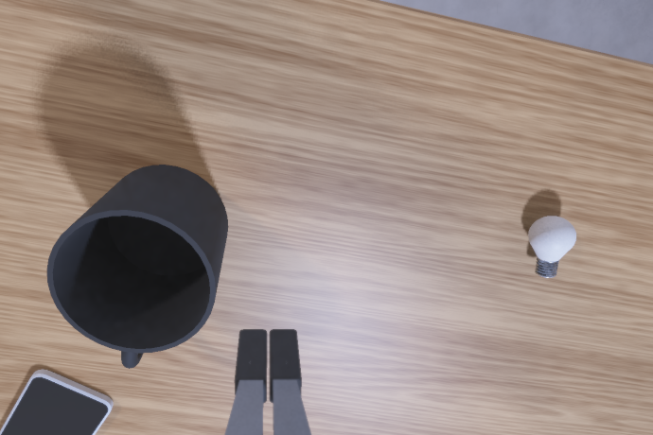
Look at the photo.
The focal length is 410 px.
Q1. Which do the jaws come closer to, the phone or the mug? Use a full sentence.
A1. The hand is nearer to either the phone or the mug, and that one is the mug.

Q2. Is the bulb leftwards compared to the claw? Yes or no?
A2. no

Q3. How far is point (59, 391) from where the fingertips are in meters? Use a full sentence.
A3. Point (59, 391) lies roughly 0.288 m from the fingertips.

Q4. Move the jaws to point at point (151, 138): how far each way in meters? Use a full sentence.
A4. The in-plane displacement between the gripper axis and point (151, 138) amounts to 0.077 m left and 0.040 m up.

Q5. The bulb — depth in meters? Use a full sentence.
A5. In camera coordinates, the bulb has a depth of 0.281 m.

Q6. Could you tell me how far to the left or right point (34, 286) is from the fingers in meters? Use a full sentence.
A6. The left/right gap between the gripper fingers and point (34, 286) measures 0.179 m left.

Q7. With 0.071 m more along my pointing direction, would I still be short of point (34, 286)? Yes or no?
A7. yes

